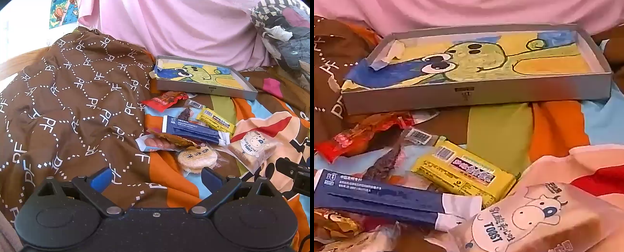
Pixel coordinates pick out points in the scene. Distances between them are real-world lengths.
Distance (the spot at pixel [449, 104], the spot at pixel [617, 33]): 11.4 in
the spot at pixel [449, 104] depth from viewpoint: 17.1 in
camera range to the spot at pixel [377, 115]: 17.4 in
